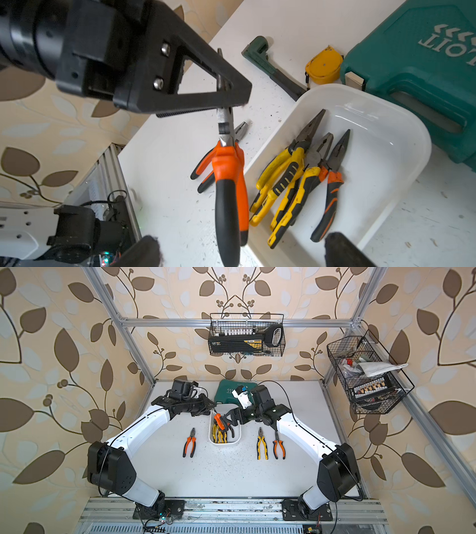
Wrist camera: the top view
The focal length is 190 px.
Q: The yellow tape measure at (323, 64) relative to the end effector axis, up/down, as seen from the wrist camera (mm)?
A: up 45
Q: With 390 mm more along my pointing direction, would I still be short of the white storage box at (375, 136)? Reply YES or NO.
A: NO
Q: how far to the green pipe wrench at (269, 68) from gripper tips in each direction
In mm, please.
A: right 64, up 30 and forward 368
Q: Can you confirm the white storage box at (375, 136) lies to the right of the end effector? Reply YES or NO.
A: YES
Q: How far do I need to slide sideways to line up with the yellow tape measure at (323, 64) (mm)?
A: right 150
